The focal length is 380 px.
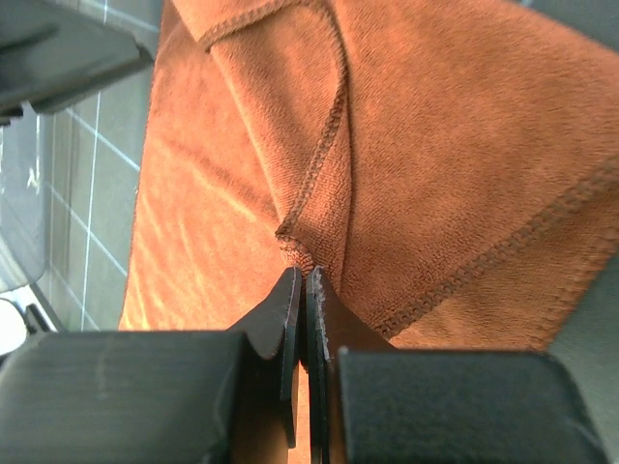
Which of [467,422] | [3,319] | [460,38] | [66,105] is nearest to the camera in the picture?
[467,422]

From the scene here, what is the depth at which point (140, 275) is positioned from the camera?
33.2 cm

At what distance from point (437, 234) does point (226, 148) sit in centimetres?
14.4

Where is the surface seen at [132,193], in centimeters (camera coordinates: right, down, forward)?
(-15.4, -3.3, 32.7)

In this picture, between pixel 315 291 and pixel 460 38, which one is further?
pixel 460 38

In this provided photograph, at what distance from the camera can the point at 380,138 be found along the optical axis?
0.526 ft

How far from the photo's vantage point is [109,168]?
1.138 feet

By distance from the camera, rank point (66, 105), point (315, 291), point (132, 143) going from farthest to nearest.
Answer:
1. point (132, 143)
2. point (66, 105)
3. point (315, 291)

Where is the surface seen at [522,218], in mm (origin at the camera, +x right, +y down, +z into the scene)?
(75, -5, 133)

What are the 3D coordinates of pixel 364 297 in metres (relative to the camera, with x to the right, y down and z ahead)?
(0.023, 0.028, 0.164)

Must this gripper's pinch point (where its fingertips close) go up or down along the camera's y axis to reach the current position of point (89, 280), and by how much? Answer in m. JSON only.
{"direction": "down", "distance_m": 0.037}

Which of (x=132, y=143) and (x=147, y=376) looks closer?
(x=147, y=376)

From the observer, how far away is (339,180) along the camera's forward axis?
0.519ft

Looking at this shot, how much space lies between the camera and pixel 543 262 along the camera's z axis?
0.134 meters

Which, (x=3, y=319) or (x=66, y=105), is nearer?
(x=66, y=105)

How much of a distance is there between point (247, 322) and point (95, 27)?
0.616ft

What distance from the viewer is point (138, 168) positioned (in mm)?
314

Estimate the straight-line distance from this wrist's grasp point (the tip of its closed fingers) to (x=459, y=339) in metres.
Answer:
0.069

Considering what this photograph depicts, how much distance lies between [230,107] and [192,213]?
0.267 feet

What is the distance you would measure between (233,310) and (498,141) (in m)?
0.191

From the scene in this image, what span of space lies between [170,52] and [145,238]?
0.487 feet

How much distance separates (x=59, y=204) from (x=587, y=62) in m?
0.504

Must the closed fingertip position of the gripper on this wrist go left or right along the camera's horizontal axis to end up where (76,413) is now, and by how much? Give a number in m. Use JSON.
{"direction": "left", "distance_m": 0.016}

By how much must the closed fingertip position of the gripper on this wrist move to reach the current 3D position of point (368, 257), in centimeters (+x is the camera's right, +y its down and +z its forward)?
(2.7, -0.7, 1.5)

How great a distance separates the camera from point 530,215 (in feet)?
0.433

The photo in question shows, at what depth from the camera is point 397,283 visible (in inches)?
6.22

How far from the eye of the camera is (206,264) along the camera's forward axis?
10.51 inches
